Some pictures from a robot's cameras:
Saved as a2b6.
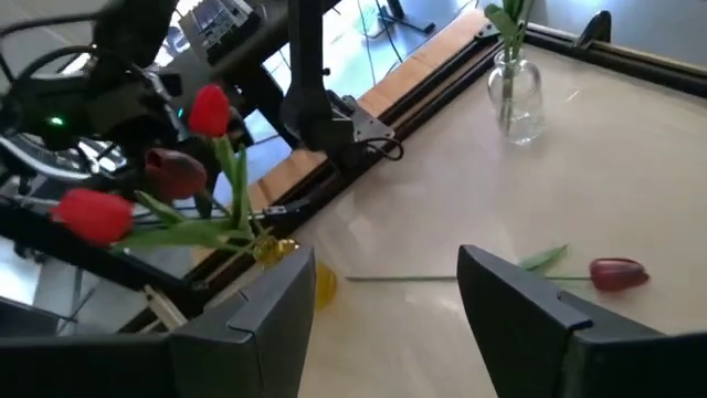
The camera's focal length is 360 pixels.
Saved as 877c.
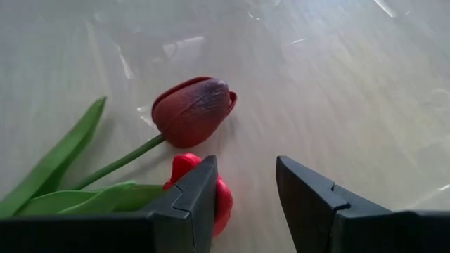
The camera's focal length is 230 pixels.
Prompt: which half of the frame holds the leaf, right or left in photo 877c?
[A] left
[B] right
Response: [A] left

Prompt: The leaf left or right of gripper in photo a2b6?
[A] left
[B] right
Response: [B] right

